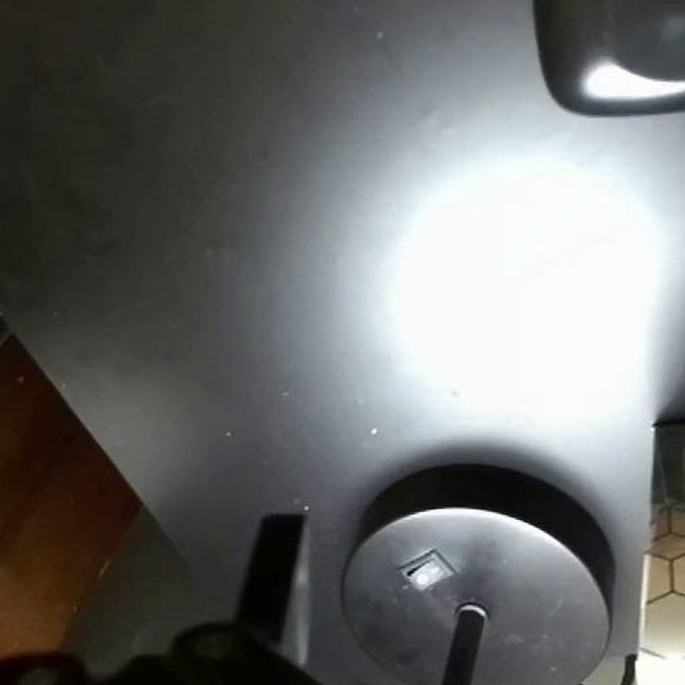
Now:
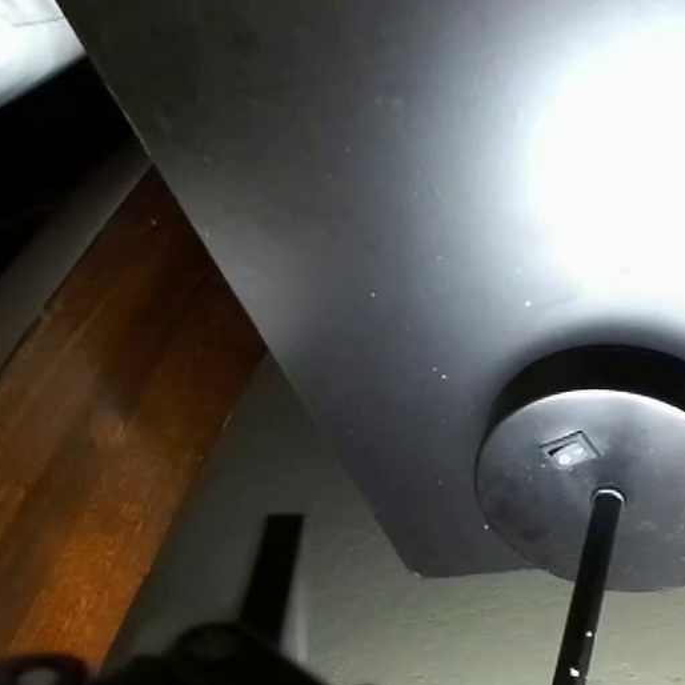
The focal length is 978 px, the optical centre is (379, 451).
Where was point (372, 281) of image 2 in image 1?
[226, 421]
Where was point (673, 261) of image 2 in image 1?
[500, 382]
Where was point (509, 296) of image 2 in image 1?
[357, 425]
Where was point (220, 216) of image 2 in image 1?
[75, 367]
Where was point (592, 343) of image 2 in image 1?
[442, 464]
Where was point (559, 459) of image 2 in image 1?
[417, 579]
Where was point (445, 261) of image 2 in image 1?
[292, 397]
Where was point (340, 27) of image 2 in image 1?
[166, 189]
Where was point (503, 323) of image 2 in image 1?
[354, 451]
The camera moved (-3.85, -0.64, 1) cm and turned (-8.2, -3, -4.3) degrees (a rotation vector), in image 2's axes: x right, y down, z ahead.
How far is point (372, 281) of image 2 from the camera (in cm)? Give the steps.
Match in image 1: (226, 421)
Lens distortion: small
Without the rotation = (226, 421) rotated by (8.2, 3, 4.3) degrees = (284, 270)
Shift in x = 284 − 372 = -88 px
Pixels from centre = 284 − 379 = -95 px
Depth = (focal length × move right − pixels from centre × move ahead) / shift = (978 × (-3.85) − (-95) × 1) / (-88) = (-3765.3 − (-95)) / (-88) = -3670.3 / (-88) = 41.7 cm
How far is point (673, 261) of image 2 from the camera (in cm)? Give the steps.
Match in image 1: (500, 382)
Lens distortion: small
Without the rotation = (500, 382) rotated by (8.2, 3, 4.3) degrees = (566, 249)
Shift in x = 566 − 673 = -107 px
Pixels from centre = 566 − 379 = 187 px
Depth = (focal length × move right − pixels from centre × move ahead) / shift = (978 × (-3.85) − 187 × 1) / (-107) = (-3765.3 − 187) / (-107) = -3952.3 / (-107) = 36.9 cm
